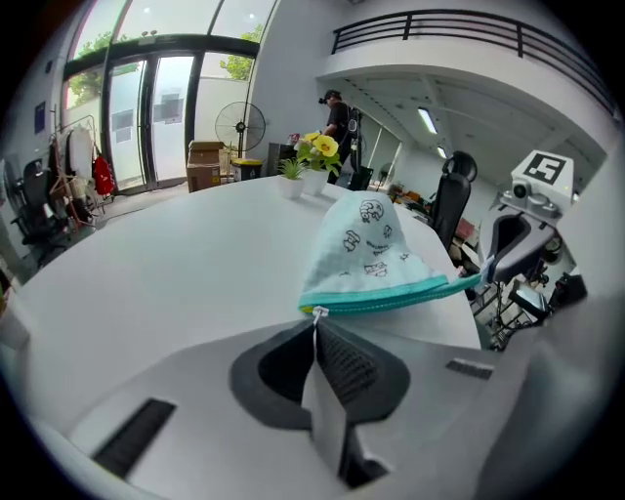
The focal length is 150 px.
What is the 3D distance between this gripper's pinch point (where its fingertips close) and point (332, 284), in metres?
0.034

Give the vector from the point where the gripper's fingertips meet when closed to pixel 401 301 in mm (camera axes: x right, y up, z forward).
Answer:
(76, 3, 13)

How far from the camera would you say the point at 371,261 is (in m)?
0.160

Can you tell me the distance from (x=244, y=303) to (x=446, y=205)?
44.07 inches

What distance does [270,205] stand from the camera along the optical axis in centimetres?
28.5

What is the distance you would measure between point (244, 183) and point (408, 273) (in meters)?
0.440

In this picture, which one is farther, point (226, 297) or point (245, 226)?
point (245, 226)

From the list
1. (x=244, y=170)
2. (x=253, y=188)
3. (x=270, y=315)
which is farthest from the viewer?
(x=244, y=170)

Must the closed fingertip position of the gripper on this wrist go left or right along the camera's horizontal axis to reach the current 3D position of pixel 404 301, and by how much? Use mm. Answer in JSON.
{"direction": "right", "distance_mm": 79}

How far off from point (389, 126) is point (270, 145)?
3761 mm

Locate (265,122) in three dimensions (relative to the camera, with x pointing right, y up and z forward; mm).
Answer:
(-812, 2126, 1964)

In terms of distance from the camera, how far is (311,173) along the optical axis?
0.340 meters

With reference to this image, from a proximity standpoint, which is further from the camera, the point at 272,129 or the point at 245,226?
the point at 272,129

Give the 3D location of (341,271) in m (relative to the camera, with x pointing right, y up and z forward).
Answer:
(0.029, -0.024, 0.148)

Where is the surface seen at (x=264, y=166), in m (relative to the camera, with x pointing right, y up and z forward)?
(-0.907, 1.514, 2.434)

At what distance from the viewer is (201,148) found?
1.608 m

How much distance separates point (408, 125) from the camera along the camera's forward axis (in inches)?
124.19

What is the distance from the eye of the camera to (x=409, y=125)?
3.118 meters

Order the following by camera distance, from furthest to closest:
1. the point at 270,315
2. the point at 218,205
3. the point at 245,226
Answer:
1. the point at 218,205
2. the point at 245,226
3. the point at 270,315

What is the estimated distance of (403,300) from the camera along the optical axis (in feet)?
0.404

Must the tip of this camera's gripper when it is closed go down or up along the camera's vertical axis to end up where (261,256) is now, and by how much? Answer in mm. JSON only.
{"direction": "up", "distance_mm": 44}

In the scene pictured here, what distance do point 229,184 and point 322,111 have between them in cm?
327.6

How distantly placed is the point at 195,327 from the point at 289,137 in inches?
113.84

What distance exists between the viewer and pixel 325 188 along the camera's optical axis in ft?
1.567

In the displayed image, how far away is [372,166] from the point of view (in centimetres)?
409.6

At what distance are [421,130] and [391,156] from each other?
51.50 inches

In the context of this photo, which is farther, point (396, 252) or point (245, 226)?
point (245, 226)
